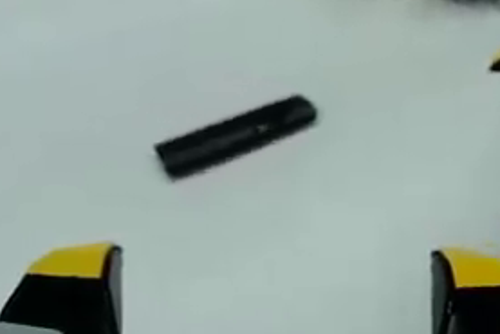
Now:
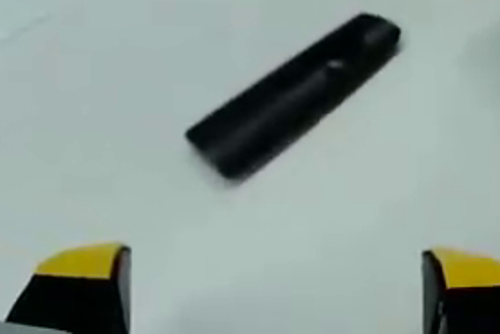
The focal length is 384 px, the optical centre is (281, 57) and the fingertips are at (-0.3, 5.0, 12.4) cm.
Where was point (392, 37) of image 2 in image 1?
[312, 115]
